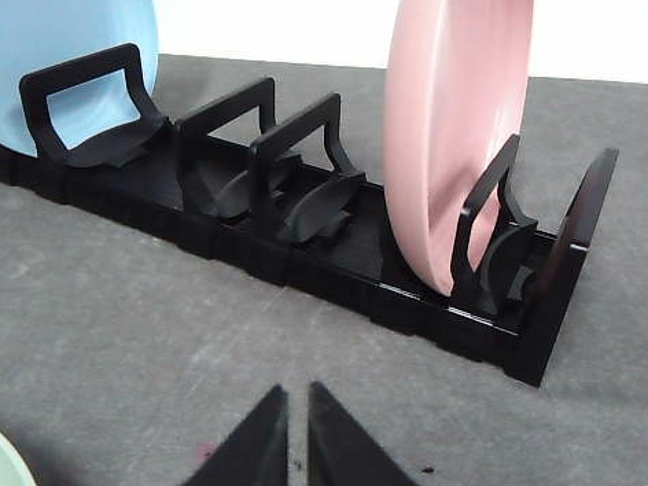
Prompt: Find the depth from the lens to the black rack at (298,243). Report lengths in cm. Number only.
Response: 35.8

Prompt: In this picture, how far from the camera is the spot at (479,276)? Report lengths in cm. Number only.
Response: 33.5

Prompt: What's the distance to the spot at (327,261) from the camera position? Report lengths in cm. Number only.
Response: 33.5

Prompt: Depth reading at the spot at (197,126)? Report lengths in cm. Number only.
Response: 35.5

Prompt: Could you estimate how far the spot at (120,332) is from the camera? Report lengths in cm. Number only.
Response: 30.6

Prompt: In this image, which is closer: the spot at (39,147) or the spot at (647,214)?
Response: spot at (39,147)

